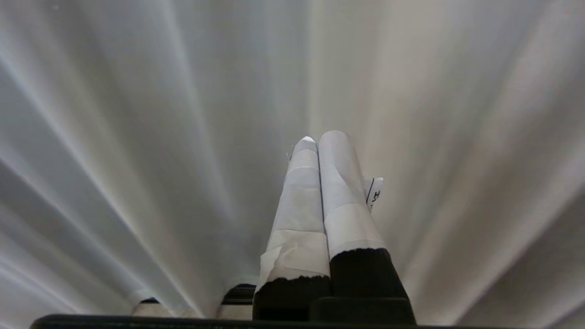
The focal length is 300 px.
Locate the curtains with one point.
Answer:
(457,137)

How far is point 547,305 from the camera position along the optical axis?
35.6 cm

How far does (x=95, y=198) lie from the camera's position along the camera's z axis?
49.2cm

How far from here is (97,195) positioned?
0.484m

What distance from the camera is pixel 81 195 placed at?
0.489 metres
